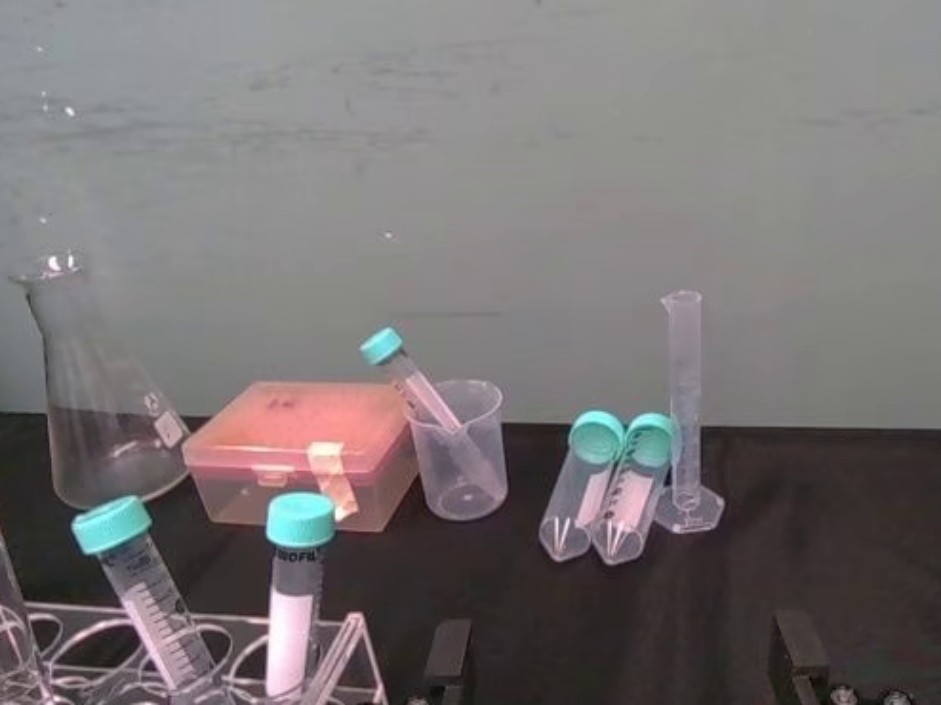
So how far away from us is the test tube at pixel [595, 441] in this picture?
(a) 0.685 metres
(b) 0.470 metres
b
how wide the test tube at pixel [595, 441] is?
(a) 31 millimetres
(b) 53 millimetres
a
